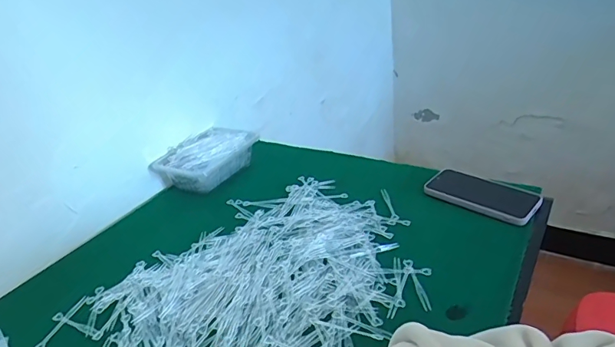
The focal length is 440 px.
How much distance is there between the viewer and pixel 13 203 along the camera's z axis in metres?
0.640

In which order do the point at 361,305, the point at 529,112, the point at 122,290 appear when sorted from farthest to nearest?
the point at 529,112
the point at 122,290
the point at 361,305

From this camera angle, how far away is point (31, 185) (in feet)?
2.134

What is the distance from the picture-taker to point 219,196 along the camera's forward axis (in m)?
0.810

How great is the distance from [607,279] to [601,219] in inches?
8.44

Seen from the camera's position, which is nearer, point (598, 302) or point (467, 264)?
point (467, 264)

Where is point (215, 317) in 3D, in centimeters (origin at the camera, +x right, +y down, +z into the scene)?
(-10.9, 17.0, 52.1)

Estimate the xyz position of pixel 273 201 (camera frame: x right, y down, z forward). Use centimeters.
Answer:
(-5.6, 4.6, 72.8)

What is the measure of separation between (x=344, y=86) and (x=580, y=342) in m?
1.158

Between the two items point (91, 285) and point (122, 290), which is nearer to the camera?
point (122, 290)

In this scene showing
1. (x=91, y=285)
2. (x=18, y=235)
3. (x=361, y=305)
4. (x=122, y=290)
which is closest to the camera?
(x=361, y=305)

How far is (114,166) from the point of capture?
73.8 cm

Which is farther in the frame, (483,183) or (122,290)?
(483,183)

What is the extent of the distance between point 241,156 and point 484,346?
21.37 inches

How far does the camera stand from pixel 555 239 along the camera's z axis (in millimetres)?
1505

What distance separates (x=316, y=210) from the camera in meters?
0.677

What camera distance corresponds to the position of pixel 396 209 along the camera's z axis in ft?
2.171

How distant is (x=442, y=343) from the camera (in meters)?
0.370

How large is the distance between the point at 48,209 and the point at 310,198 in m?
0.398

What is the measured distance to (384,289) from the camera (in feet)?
1.730

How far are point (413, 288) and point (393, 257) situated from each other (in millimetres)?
56

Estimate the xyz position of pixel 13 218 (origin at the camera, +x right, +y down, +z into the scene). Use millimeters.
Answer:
(-428, 65, 640)

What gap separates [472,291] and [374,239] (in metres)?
0.146
